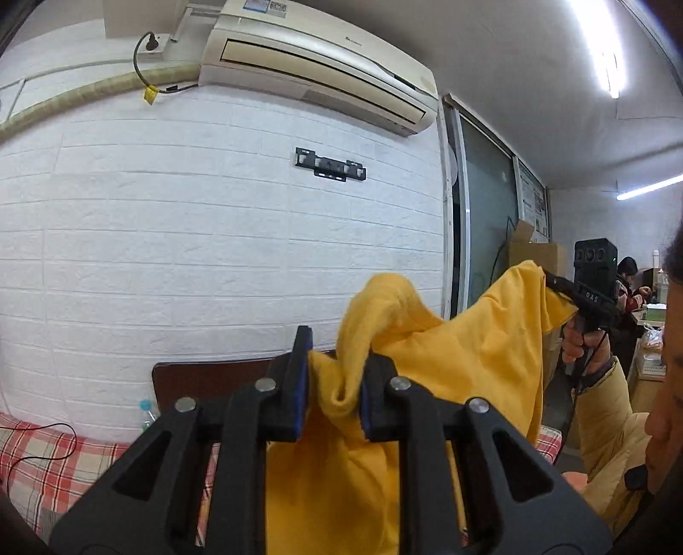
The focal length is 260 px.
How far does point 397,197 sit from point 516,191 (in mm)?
1313

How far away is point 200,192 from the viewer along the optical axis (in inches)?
23.10

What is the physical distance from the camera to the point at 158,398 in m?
0.51

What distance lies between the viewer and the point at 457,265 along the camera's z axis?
110.3cm

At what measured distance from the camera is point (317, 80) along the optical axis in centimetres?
63.0

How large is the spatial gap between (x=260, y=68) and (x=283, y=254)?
53.2 centimetres

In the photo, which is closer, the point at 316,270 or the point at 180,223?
the point at 180,223

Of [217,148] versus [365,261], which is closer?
[217,148]

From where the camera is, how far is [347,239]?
812 mm

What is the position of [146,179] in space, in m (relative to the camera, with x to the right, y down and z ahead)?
(-0.457, -0.215, 0.511)

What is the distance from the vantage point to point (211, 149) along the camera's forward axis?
594 millimetres

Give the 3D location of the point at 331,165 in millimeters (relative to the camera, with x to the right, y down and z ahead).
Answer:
(-1, -314, 776)

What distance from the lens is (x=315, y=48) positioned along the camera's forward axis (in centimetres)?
54.6

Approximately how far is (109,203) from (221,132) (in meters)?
0.35

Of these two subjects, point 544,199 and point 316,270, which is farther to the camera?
point 544,199

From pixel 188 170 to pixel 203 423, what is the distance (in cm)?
66.5

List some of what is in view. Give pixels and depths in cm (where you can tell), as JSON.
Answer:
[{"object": "red plaid bed sheet", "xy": [47, 453]}, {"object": "air conditioner", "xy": [316, 60], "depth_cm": 57.0}, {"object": "yellow garment", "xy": [465, 350]}, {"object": "dark wooden headboard", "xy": [214, 380], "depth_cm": 58.9}]

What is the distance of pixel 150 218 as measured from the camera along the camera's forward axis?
523 mm
